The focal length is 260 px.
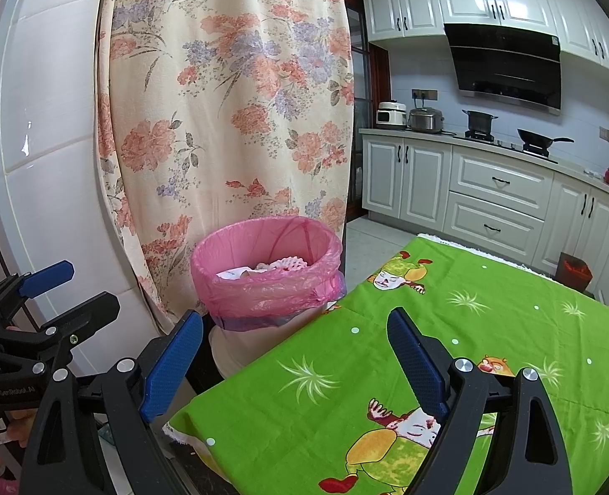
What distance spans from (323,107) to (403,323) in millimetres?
680

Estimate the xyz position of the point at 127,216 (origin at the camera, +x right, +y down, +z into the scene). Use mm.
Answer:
(-318, -55, 384)

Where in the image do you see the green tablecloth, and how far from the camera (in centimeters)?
(475, 329), 30.3 centimeters

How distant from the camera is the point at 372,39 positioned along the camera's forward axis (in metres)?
1.612

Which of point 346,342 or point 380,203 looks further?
point 380,203

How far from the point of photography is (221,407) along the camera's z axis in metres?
0.241

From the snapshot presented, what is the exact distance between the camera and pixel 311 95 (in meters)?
0.592

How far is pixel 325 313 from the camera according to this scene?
1.222 feet

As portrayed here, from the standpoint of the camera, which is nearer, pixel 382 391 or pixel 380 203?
pixel 382 391

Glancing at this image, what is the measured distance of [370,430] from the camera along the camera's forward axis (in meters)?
0.209

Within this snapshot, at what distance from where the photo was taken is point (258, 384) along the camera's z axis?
0.272m

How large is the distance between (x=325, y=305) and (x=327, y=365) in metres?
0.107

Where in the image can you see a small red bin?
(574, 270)

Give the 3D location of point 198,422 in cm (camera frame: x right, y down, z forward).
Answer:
(-11.6, 19.6, 22.1)

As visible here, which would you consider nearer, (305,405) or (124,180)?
(305,405)

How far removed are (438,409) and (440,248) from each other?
52.9cm

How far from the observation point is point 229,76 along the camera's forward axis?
441 millimetres

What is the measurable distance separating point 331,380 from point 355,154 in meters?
2.221

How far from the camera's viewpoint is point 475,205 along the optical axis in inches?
56.83
